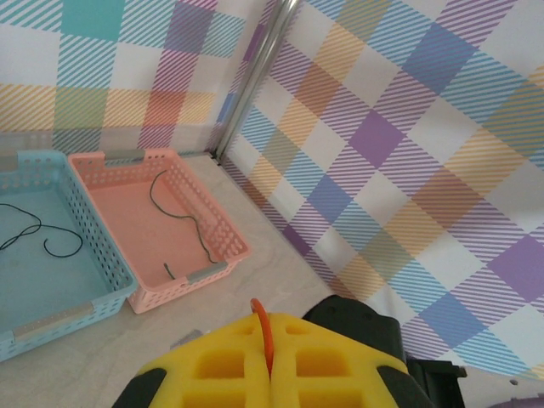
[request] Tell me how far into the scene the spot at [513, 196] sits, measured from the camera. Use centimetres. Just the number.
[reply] 54.8
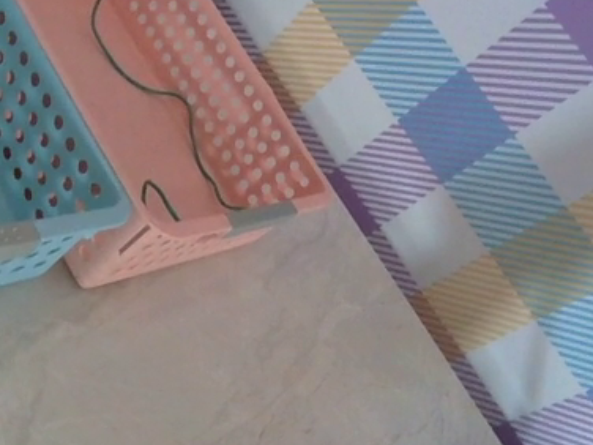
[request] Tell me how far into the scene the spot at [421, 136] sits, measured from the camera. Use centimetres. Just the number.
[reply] 71.9
